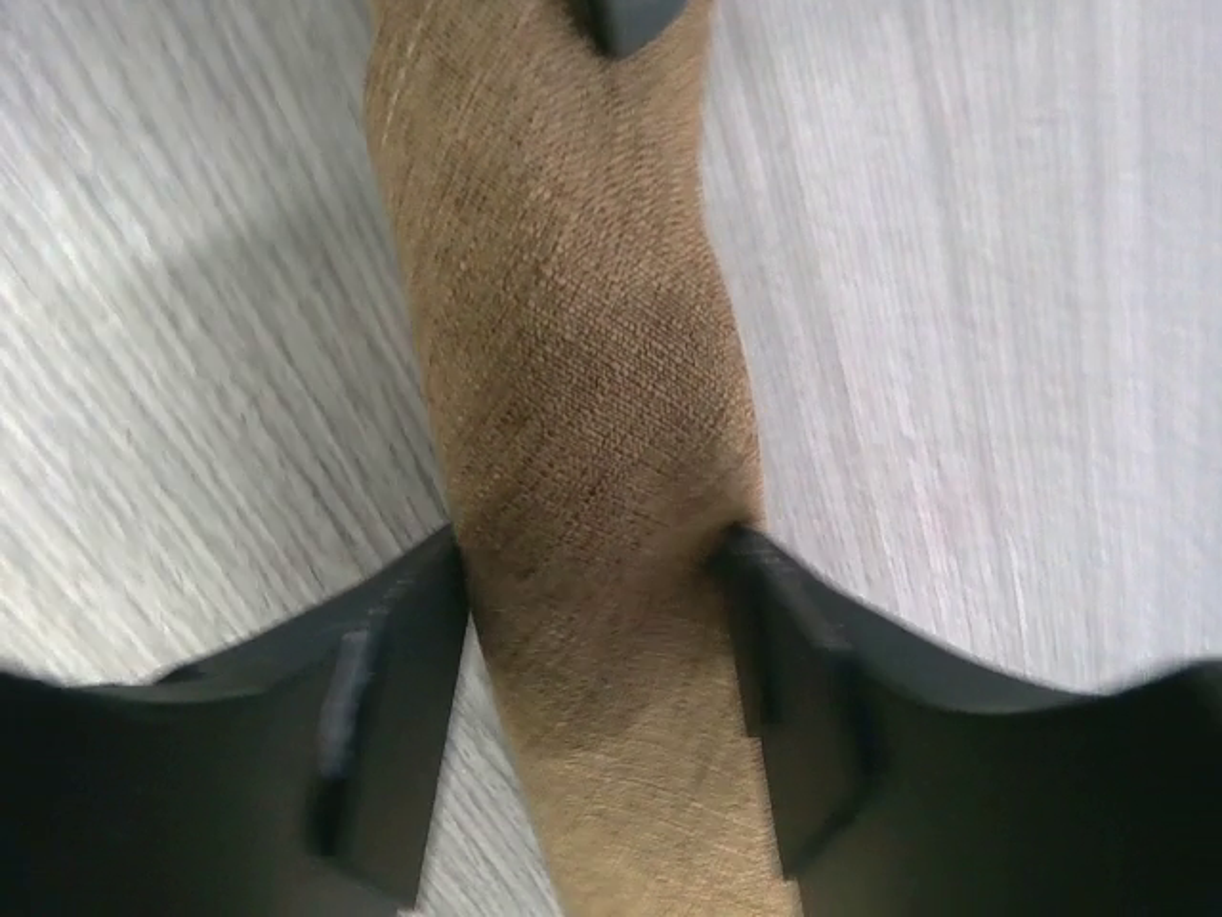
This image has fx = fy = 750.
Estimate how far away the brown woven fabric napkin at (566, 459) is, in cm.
13.4
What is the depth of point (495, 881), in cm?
18.5
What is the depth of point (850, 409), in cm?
18.0
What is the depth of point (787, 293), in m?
0.163
